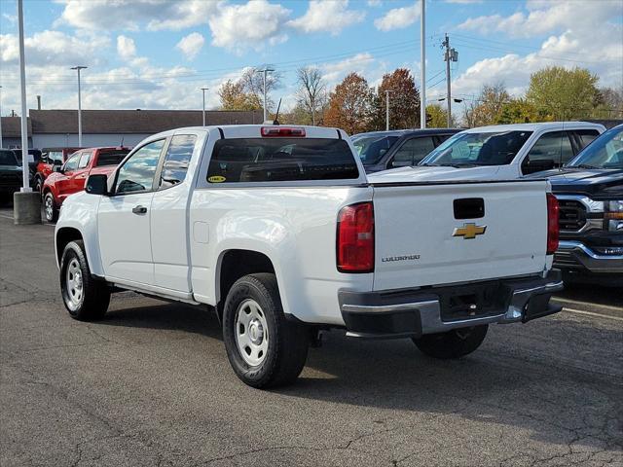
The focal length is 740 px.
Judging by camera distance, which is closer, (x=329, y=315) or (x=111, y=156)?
(x=329, y=315)

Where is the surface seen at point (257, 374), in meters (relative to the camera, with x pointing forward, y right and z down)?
(5.31, -0.39, 1.01)

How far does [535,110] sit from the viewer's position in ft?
259

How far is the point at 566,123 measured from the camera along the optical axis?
1126 cm

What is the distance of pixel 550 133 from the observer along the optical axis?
10891 mm

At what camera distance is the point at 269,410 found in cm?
498

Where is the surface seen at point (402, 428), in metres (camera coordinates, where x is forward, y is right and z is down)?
(4.61, 0.57, 1.21)

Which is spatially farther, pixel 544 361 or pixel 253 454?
pixel 544 361

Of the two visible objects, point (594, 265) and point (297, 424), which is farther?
point (594, 265)

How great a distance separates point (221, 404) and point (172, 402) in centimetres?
35

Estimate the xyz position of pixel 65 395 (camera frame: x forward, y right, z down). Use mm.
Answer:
(5297, -1756, 1158)

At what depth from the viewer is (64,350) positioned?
658cm

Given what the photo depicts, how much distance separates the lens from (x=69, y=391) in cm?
539

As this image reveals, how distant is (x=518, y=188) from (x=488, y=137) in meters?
6.15

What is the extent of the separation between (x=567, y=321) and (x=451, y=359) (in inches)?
73.8

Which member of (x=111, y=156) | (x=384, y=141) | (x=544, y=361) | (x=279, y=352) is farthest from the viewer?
(x=111, y=156)

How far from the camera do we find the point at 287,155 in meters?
6.57

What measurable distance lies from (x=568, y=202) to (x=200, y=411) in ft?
16.5

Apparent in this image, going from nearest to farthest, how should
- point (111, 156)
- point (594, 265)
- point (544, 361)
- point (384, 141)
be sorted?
1. point (544, 361)
2. point (594, 265)
3. point (384, 141)
4. point (111, 156)

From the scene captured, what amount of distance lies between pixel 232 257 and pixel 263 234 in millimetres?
626

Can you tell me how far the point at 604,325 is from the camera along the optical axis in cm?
722

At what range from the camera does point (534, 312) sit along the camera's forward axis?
17.3ft

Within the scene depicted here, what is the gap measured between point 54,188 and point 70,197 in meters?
12.6
